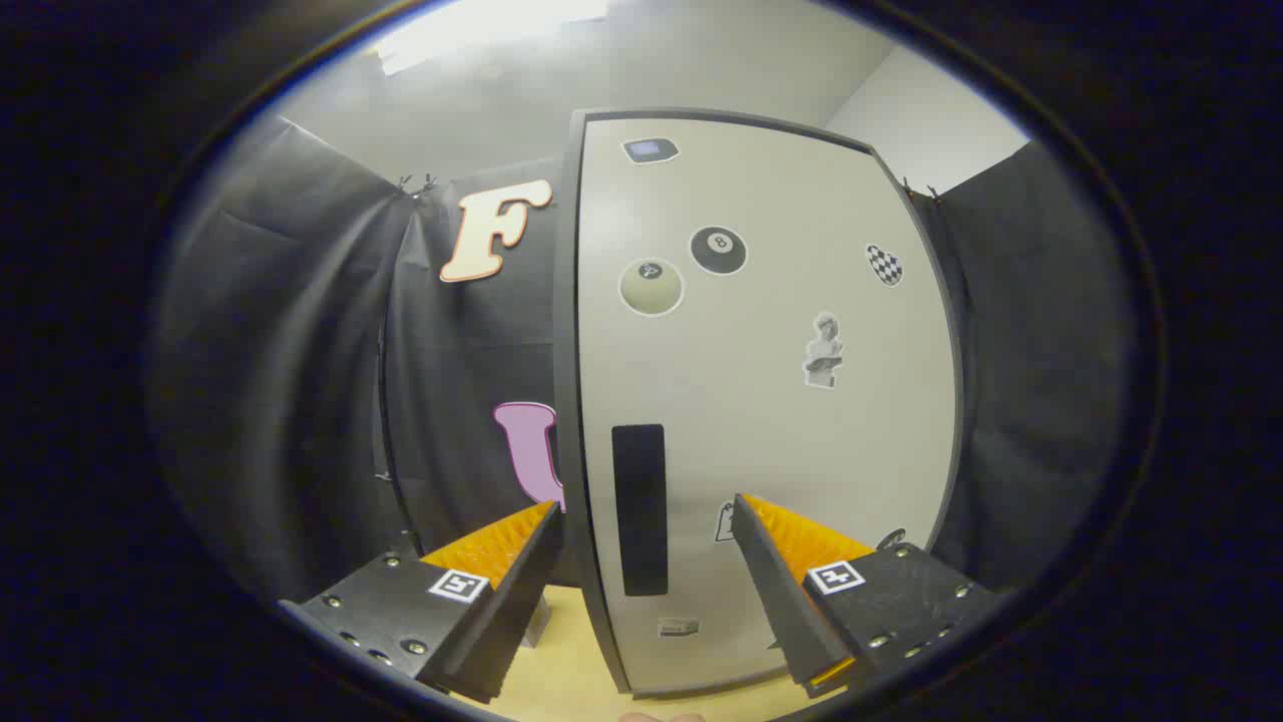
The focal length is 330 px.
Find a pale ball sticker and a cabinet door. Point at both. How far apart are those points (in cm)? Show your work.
Pale ball sticker: pixel (652, 287), depth ≈ 17.7 cm
Cabinet door: pixel (761, 401), depth ≈ 17.3 cm
Gap in the image plane ≈ 9.4 cm
Depth gap = 17.7 − 17.3 = 0.4 cm
Total distance = √(gap in the image plane² + depth gap²) = √(9.4² + 0.4²) = 9.4 cm
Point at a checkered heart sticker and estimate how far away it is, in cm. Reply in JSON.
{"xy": [884, 266], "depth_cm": 18.7}
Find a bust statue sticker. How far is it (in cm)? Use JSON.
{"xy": [824, 349], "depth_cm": 17.9}
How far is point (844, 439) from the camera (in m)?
0.174
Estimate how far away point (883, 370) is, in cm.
17.9
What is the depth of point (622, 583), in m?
0.156
